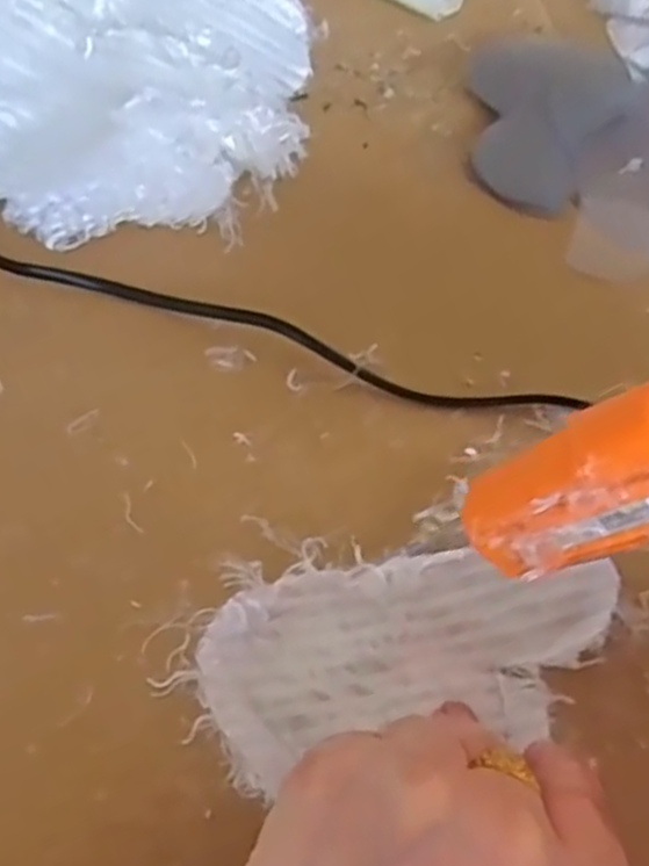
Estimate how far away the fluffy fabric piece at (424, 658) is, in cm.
27.4
